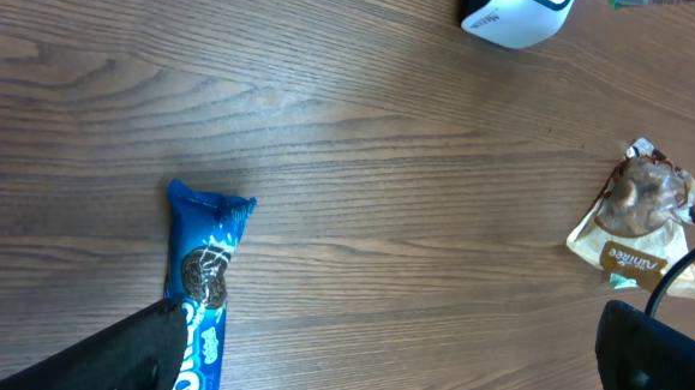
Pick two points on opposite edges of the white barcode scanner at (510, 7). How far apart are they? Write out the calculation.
True span ≈ 10.1 cm
Edge pixels: (461, 7), (570, 7)
Apparent span = 570 − 461 = 109 px
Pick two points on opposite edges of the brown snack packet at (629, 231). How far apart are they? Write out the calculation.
True span ≈ 16.2 cm
Edge pixels: (597, 267), (684, 171)
Apparent span = √((684 − 597)² + (267 − 171)²) = 130 px
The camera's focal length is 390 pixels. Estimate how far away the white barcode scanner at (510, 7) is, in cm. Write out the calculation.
Distance from the camera = focal length × true span ÷ apparent span = 390 × 10.1 ÷ 109 = 36.1 cm
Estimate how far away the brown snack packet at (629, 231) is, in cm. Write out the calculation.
Distance from the camera = focal length × true span ÷ apparent span = 390 × 16.2 ÷ 130 = 48.6 cm
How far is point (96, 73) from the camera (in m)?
0.256
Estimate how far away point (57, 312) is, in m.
0.261
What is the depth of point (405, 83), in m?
0.368
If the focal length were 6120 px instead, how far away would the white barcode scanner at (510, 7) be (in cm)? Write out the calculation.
Distance from the camera = focal length × true span ÷ apparent span = 6120 × 10.1 ÷ 109 = 567.1 cm
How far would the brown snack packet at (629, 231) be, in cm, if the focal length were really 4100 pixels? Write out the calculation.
Distance from the camera = focal length × true span ÷ apparent span = 4100 × 16.2 ÷ 130 = 510.9 cm
